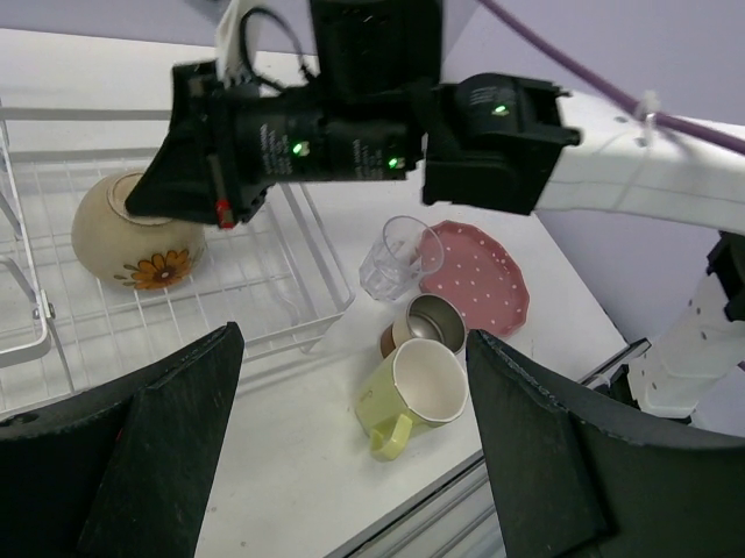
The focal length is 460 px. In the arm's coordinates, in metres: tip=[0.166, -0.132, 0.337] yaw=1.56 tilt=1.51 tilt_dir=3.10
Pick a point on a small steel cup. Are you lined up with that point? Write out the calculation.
Small steel cup: pixel (431, 316)
Where the gripper would land if lowered straight down: (194, 498)
Gap right in the image ≈ 0.220 m
Gap up in the image ≈ 0.214 m
Image right, in the arm's axes = (cos(yaw), sin(yaw)) = (cos(1.56), sin(1.56)) = (0.011, 1.000)
Image up, in the arm's axes = (-sin(yaw), cos(yaw)) = (-1.000, 0.011)
Move = gap right * image right + gap up * image up = 0.220 * (0.011, 1.000) + 0.214 * (-1.000, 0.011) = (-0.212, 0.222) m
Goal = tip + move = (0.166, -0.132) + (-0.212, 0.222) = (-0.046, 0.090) m
Length of the move = sqrt((-0.212)^2 + 0.222^2) = 0.307 m
Lined up (within 0.02 m)? 0.307 >= 0.02, so no
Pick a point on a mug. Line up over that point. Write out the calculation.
Mug: pixel (435, 400)
Where the gripper would land if lowered straight down: (194, 498)
Gap right in the image ≈ 0.198 m
Gap up in the image ≈ 0.095 m
Image right, in the arm's axes = (cos(yaw), sin(yaw)) = (cos(1.56), sin(1.56)) = (0.011, 1.000)
Image up, in the arm's axes = (-sin(yaw), cos(yaw)) = (-1.000, 0.011)
Move = gap right * image right + gap up * image up = 0.198 * (0.011, 1.000) + 0.095 * (-1.000, 0.011) = (-0.093, 0.199) m
Goal = tip + move = (0.166, -0.132) + (-0.093, 0.199) = (0.073, 0.067) m
Length of the move = sqrt((-0.093)^2 + 0.199^2) = 0.220 m
Lined up to begin with (within 0.02 m)? 0.220 >= 0.02, so no
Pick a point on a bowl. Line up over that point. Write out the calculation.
Bowl: pixel (133, 252)
Where the gripper would land if lowered straight down: (194, 498)
Gap right in the image ≈ -0.103 m
Gap up in the image ≈ 0.169 m
Image right, in the arm's axes = (cos(yaw), sin(yaw)) = (cos(1.56), sin(1.56)) = (0.011, 1.000)
Image up, in the arm's axes = (-sin(yaw), cos(yaw)) = (-1.000, 0.011)
Move = gap right * image right + gap up * image up = -0.103 * (0.011, 1.000) + 0.169 * (-1.000, 0.011) = (-0.170, -0.101) m
Goal = tip + move = (0.166, -0.132) + (-0.170, -0.101) = (-0.004, -0.233) m
Length of the move = sqrt((-0.170)^2 + (-0.101)^2) = 0.198 m
Lined up to begin with (within 0.02 m)? 0.198 >= 0.02, so no
